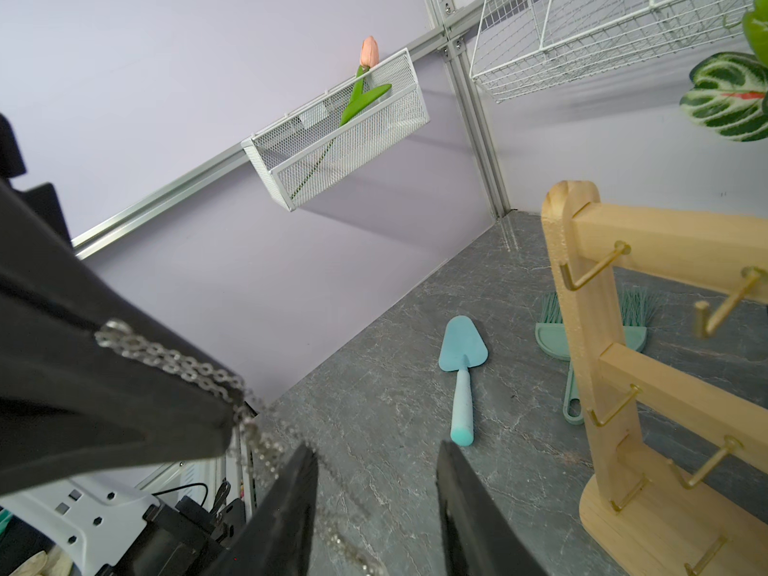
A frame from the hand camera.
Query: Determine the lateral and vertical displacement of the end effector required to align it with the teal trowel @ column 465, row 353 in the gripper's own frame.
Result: The alignment correction needed for the teal trowel @ column 465, row 353 in the end effector's frame is 13.3 cm to the right and 21.5 cm down.
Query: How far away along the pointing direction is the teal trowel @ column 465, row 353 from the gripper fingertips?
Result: Depth-wise, along the approach, the teal trowel @ column 465, row 353 lies in front of the fingers by 32.0 cm.
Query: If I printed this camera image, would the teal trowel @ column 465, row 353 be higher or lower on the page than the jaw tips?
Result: In the camera image, the teal trowel @ column 465, row 353 appears higher than the jaw tips.
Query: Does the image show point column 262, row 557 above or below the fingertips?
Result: In the image, point column 262, row 557 is below the fingertips.
